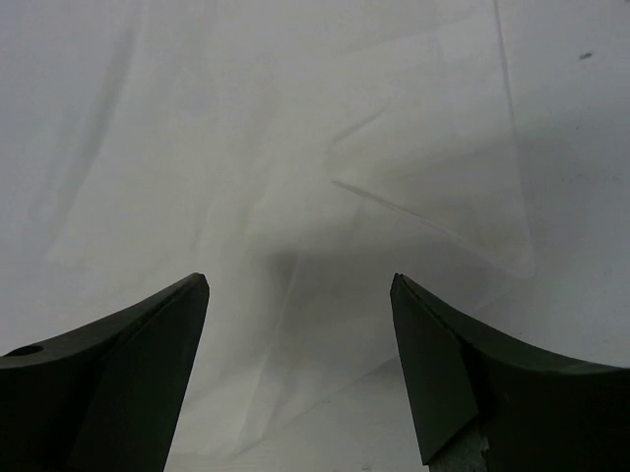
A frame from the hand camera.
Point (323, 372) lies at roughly 0.210 metres from the camera.
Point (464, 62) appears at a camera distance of 0.157 metres.
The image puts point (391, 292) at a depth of 0.184 metres.
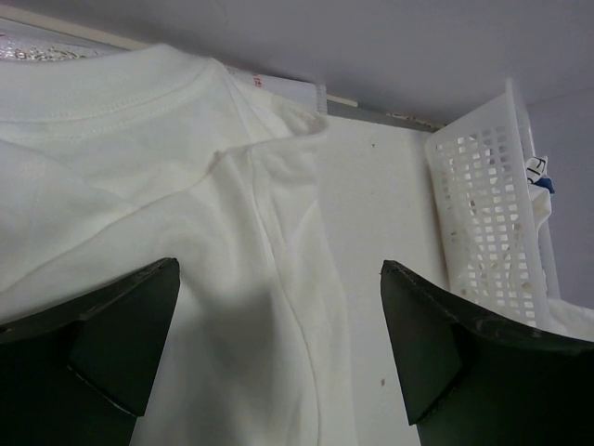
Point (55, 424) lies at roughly 0.077 metres from the camera.
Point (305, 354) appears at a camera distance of 0.215 metres.
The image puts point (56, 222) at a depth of 0.122 metres.
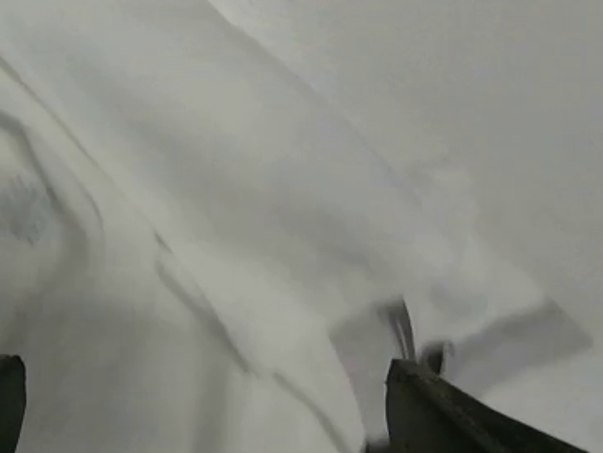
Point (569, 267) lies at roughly 0.354 metres from the camera.
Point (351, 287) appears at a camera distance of 0.301 metres.
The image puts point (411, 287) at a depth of 0.314 metres.
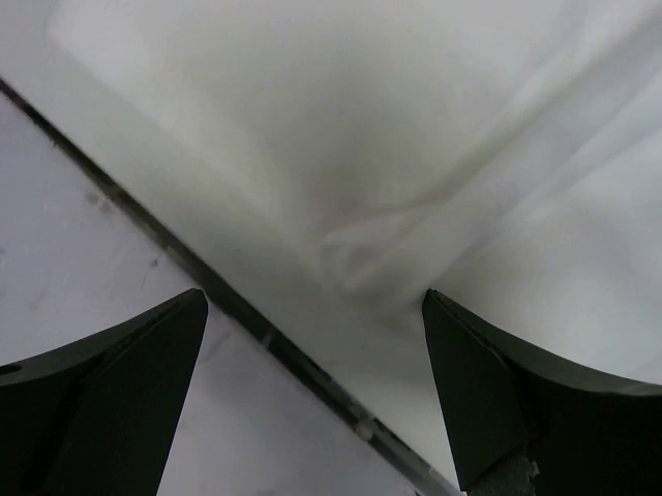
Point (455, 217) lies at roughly 0.137 metres from the camera.
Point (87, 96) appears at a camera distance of 0.149 metres.
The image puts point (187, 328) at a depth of 0.130 metres.
